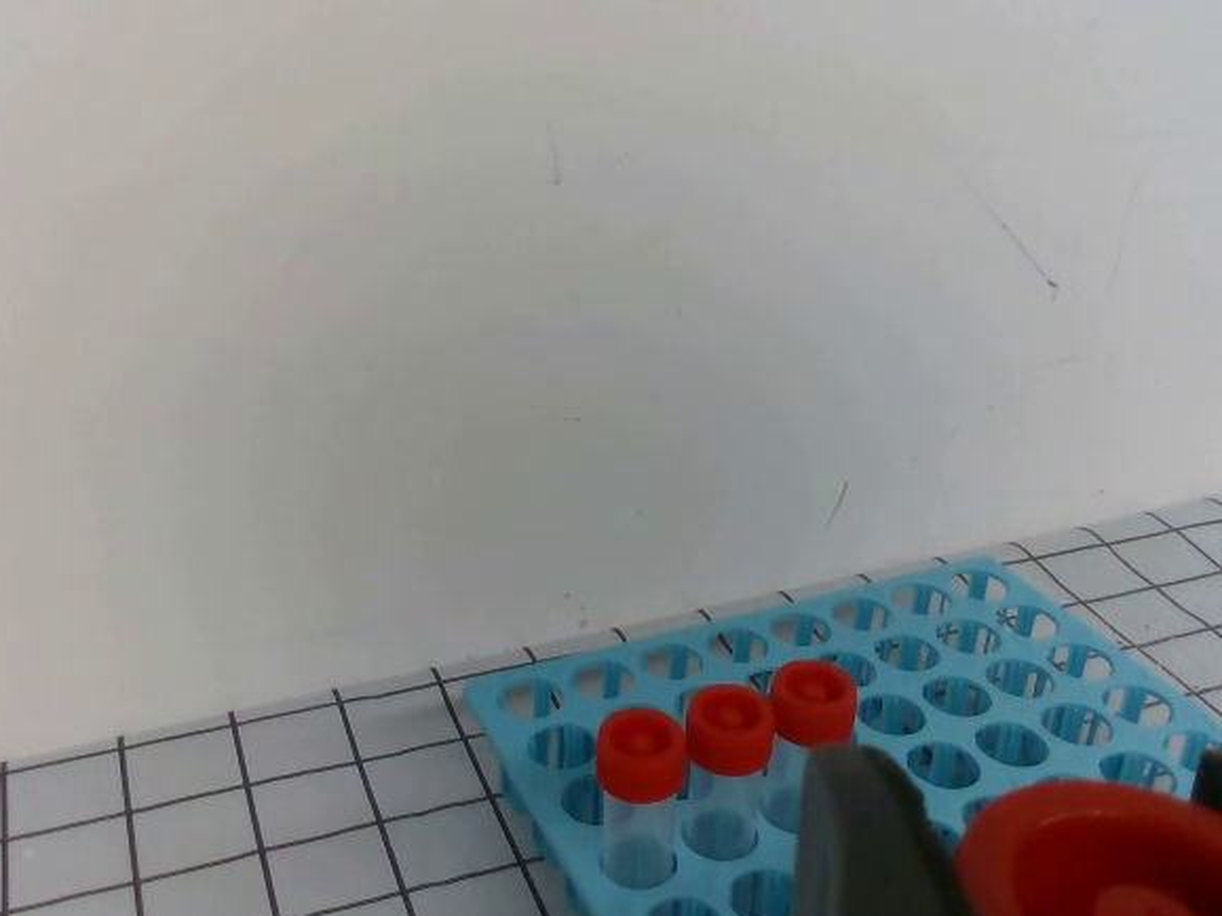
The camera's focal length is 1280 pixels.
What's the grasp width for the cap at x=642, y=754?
about 30 mm
